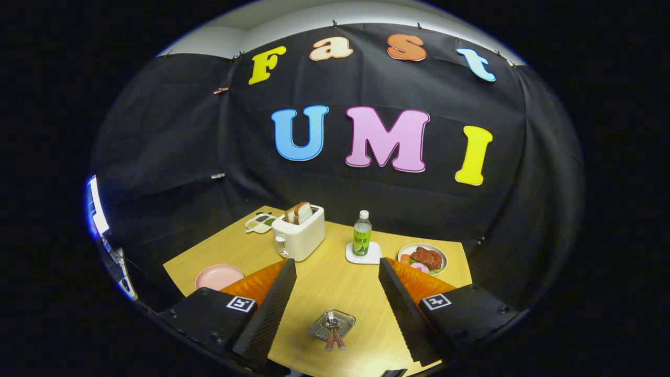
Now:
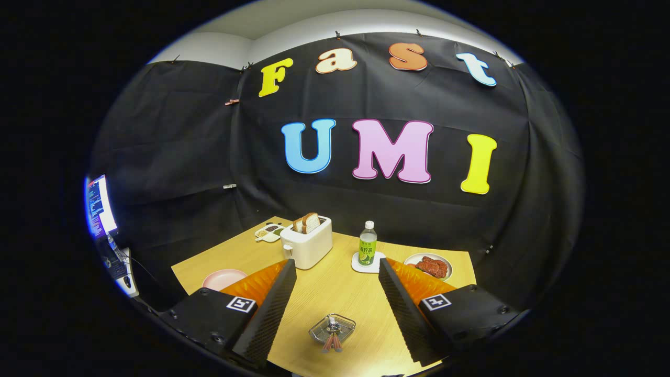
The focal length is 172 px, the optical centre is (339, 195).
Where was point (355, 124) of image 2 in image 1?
[349, 111]
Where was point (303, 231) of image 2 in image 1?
[296, 222]
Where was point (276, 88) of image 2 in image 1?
[267, 75]
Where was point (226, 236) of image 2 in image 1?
[216, 228]
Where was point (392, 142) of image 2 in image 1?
[387, 130]
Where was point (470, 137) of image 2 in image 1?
[466, 128]
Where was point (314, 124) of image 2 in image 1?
[306, 111]
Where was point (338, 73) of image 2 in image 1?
[333, 60]
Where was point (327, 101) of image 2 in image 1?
[320, 88]
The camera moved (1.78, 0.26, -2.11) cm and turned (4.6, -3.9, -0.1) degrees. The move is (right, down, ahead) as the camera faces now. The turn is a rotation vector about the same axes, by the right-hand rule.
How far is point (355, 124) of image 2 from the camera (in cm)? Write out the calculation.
In image 1: (349, 111)
Lens distortion: too large to triangulate
Estimated depth ≈ 71.5 cm
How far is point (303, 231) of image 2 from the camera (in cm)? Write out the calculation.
In image 1: (296, 222)
Lens distortion: too large to triangulate
Estimated depth ≈ 62.7 cm
